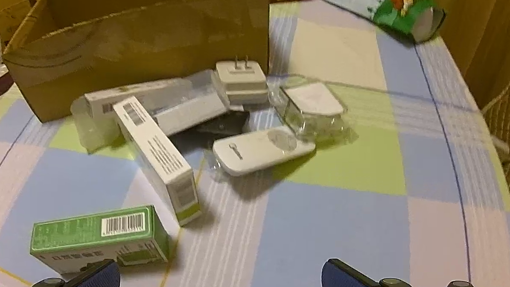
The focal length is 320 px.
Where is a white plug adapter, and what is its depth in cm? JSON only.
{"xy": [240, 81], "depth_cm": 34.8}
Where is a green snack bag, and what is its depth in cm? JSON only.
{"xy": [407, 9], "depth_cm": 40.6}
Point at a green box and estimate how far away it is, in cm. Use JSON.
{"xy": [100, 235], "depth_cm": 23.5}
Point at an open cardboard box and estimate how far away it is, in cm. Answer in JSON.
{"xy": [142, 34], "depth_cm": 33.0}
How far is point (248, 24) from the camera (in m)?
0.34
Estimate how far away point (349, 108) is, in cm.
36.5
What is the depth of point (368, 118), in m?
0.35
